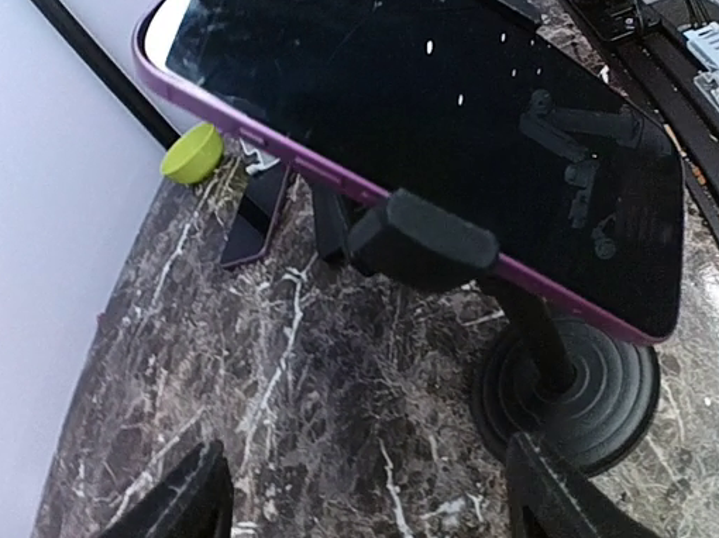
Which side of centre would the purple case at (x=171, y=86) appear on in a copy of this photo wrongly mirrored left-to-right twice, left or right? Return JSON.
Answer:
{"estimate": "left"}
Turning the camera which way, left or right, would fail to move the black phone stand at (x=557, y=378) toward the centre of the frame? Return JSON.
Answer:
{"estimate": "left"}
